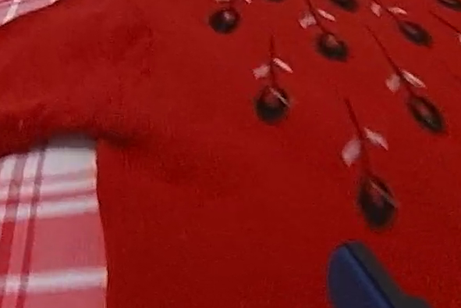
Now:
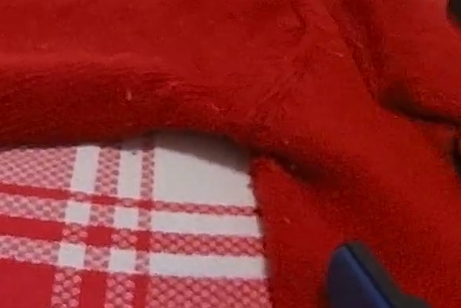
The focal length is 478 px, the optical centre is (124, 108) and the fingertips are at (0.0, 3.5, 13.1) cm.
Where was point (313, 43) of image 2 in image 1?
[155, 54]
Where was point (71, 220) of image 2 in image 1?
out of view
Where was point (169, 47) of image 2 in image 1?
[58, 85]
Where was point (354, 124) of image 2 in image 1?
[169, 105]
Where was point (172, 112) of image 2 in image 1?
[48, 127]
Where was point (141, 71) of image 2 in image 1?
[31, 107]
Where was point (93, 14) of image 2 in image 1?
[14, 77]
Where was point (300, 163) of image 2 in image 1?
[121, 142]
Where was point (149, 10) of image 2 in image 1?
[49, 64]
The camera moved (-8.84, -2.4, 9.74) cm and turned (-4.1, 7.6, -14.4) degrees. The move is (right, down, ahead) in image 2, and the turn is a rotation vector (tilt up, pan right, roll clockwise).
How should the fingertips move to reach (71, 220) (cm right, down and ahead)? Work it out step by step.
In image 1: out of view, so can't triangulate
Depth ≈ 13.3 cm
Right of the camera = (x - centre x) × depth / focal length = (71 - 124) × 13.3 / 478 = -1.5 cm
Down from the camera = (y - centre y) × depth / focal length = (220 - 108) × 13.3 / 478 = 3.1 cm
Offset = (right, down, depth) - fingertips = (-1.5, 3.1, 13.3) - (0.0, 3.5, 13.1) = (-1.5, -0.4, 0.2) cm
Between the fingers? yes
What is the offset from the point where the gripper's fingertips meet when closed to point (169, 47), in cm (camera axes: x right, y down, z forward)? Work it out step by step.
In image 1: (58, 85)
Lens distortion: small
With the camera's turn undone = (58, 85) rotated by (4.1, -7.6, 14.4) degrees = (4, 25)
Disparity in x = 4 - 169 = -165 px
Pixels from centre = 4 - 124 = -120 px
Depth = (focal length × move right - pixels from centre × move ahead) / disparity = (478 × (-8.84) - (-120) × 9.74) / (-165) = (-4225.52 - (-1168.8)) / (-165) = -3056.72 / (-165) = 18.5 cm
Right of the camera = (x - centre x) × depth / focal length = (169 - 124) × 18.5 / 478 = 1.7 cm
Down from the camera = (y - centre y) × depth / focal length = (47 - 108) × 18.5 / 478 = -2.4 cm
Offset = (right, down, depth) - fingertips = (1.7, -2.4, 18.5) - (0.0, 3.5, 13.1) = (1.7, -5.9, 5.4) cm
Between the fingers? no
